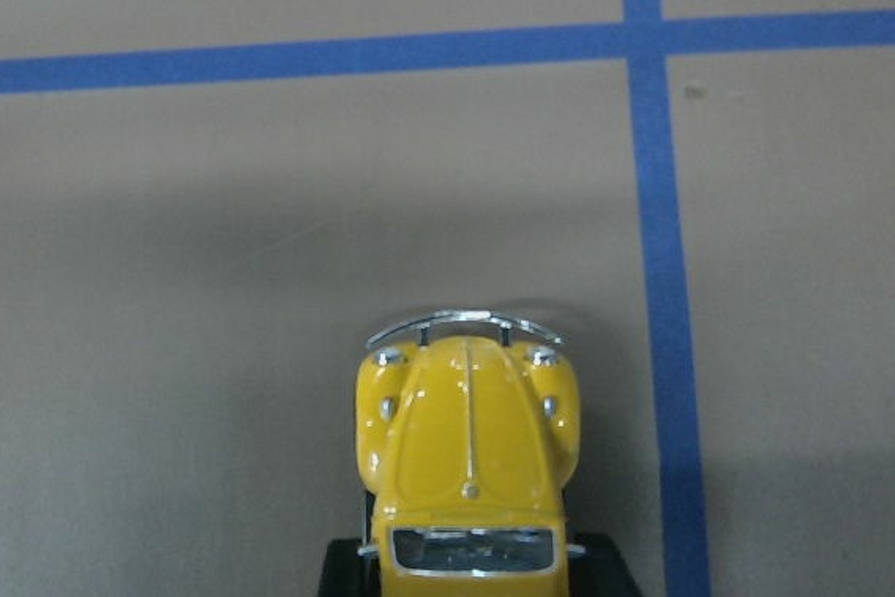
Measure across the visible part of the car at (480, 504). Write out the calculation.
True span ≈ 3.7 cm
Endpoints: (373, 504), (562, 504)
Span in the image = 562 - 373 = 189 px
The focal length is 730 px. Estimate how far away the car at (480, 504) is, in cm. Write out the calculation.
Depth = focal length · true span / span in the image = 730 · 3.7 / 189 = 14.3 cm
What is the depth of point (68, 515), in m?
0.185
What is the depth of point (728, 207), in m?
0.189
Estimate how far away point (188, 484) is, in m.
0.184
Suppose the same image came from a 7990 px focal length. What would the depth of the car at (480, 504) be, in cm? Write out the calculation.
Depth = focal length · true span / span in the image = 7990 · 3.7 / 189 = 156.4 cm
